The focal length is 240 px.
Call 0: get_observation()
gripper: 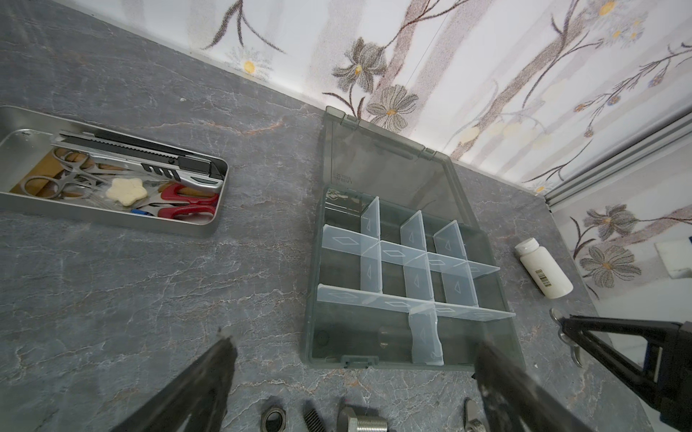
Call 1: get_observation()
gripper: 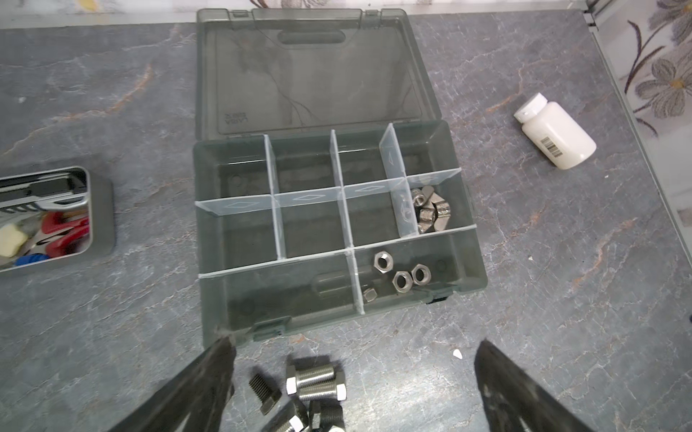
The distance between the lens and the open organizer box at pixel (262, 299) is 0.274 meters.
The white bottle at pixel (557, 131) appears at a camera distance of 0.337 meters.
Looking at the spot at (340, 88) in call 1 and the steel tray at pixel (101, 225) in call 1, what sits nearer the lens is the steel tray at pixel (101, 225) in call 1.
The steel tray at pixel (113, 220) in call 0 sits 0.233 meters from the camera.
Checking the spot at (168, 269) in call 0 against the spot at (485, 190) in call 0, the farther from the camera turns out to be the spot at (485, 190) in call 0.
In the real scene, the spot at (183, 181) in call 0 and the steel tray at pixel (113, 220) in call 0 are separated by 0.069 meters, point to point.
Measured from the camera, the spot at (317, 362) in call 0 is 0.222 meters away.
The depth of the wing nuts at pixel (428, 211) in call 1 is 0.306 meters.
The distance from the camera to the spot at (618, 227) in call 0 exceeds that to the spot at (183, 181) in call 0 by 0.336 meters.
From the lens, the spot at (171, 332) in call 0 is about 0.221 meters away.
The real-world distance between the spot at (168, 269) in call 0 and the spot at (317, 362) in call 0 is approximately 0.171 meters.
